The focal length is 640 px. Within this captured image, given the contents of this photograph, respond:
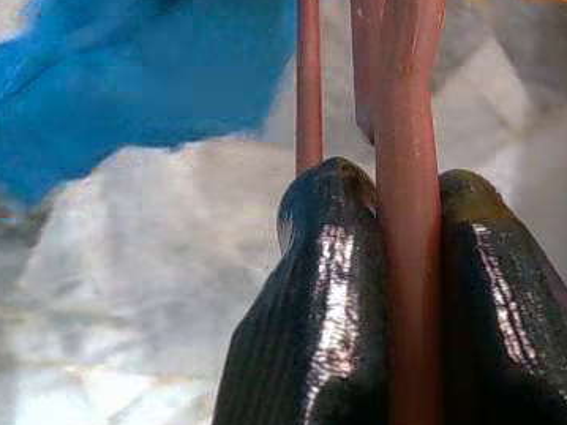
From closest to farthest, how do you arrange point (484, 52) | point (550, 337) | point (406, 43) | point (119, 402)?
point (550, 337), point (406, 43), point (119, 402), point (484, 52)

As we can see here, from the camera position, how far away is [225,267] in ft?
2.572

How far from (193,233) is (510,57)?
54.7cm

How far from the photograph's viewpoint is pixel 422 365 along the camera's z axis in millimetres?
68

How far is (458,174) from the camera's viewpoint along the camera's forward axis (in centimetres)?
8.2

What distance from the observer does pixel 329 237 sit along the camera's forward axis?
6.9 cm

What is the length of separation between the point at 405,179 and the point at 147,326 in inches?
27.99

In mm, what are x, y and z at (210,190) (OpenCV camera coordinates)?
(-90, -28, 817)

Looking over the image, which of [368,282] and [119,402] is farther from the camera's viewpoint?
[119,402]

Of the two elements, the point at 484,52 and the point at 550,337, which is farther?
the point at 484,52

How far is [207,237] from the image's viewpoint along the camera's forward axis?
2.612 ft

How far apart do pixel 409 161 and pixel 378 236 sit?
0.010 m

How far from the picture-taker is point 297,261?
0.067m

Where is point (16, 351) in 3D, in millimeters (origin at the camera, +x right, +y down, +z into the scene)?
(-287, 150, 729)

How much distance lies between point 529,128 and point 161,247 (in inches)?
21.36

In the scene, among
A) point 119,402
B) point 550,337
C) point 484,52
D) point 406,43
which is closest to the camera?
point 550,337

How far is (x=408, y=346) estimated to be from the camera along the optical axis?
69mm

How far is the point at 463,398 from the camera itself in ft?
0.204

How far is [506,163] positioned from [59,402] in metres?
0.636

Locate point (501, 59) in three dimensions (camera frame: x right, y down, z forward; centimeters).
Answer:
(33.1, -23.3, 94.3)

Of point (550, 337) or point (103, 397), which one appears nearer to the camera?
point (550, 337)

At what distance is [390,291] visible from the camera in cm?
7.1

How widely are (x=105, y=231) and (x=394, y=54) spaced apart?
74.2cm
